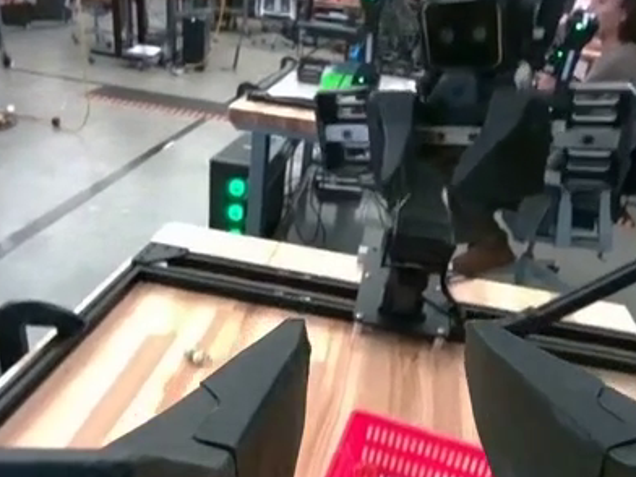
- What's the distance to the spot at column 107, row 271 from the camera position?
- It's roughly 240cm from the lens.
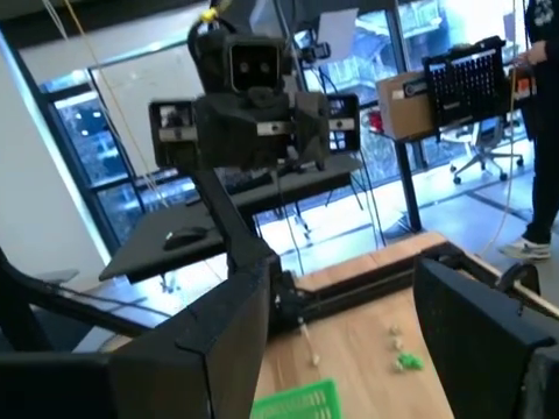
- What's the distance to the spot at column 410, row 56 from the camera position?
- It's roughly 344cm from the lens.
